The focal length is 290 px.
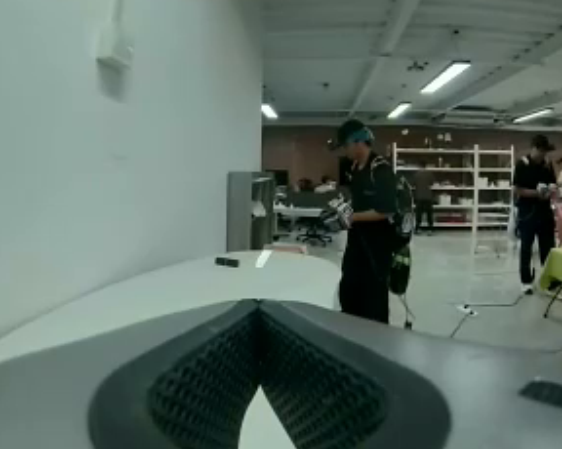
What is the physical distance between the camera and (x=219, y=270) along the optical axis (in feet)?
2.786

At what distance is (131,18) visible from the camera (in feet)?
1.948

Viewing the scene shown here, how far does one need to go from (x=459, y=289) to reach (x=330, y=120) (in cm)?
285.6

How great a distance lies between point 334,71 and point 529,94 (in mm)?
3470

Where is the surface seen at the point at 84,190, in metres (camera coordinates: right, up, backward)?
(-0.417, 0.059, -0.557)

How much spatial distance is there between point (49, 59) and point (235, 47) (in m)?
1.339

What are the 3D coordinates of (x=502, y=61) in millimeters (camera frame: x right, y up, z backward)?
(2806, 1856, -2874)

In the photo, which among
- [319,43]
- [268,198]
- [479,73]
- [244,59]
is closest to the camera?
[244,59]

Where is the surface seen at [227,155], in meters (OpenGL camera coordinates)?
(-0.285, 0.364, -1.527)

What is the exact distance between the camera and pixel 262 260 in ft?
3.173

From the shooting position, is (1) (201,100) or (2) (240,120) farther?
(2) (240,120)

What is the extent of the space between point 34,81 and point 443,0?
292.6cm

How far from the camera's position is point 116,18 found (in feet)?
1.731

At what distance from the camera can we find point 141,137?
2.432 ft

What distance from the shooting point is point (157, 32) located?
720mm

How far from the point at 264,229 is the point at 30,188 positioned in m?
1.590

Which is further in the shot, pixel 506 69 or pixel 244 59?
pixel 506 69

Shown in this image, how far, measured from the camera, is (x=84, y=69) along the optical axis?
487mm

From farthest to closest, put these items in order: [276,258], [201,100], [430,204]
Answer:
[430,204] > [201,100] > [276,258]

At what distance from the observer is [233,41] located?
1449mm

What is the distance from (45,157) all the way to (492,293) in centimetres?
377.1

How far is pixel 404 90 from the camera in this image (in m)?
3.866

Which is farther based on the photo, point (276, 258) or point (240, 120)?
point (240, 120)
